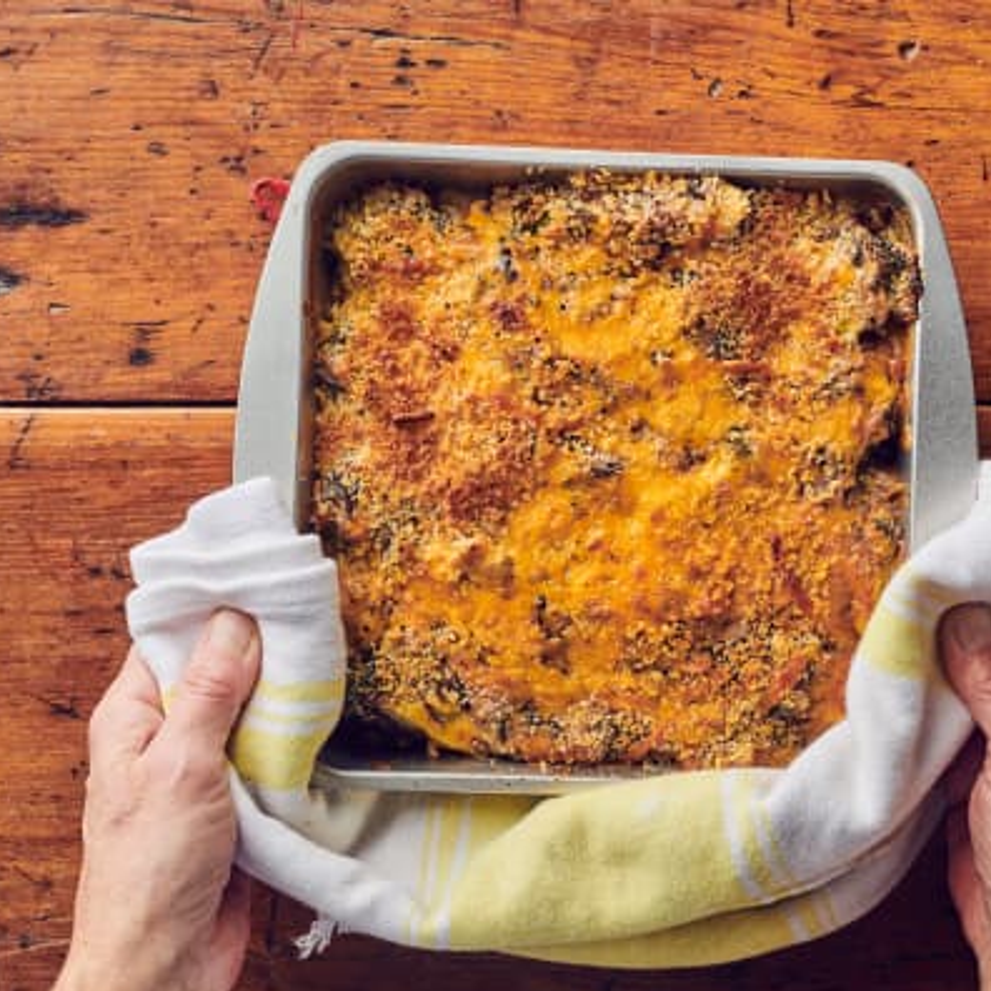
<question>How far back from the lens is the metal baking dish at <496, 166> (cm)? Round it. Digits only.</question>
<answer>70</answer>
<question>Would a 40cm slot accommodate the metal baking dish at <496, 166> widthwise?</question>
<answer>yep</answer>
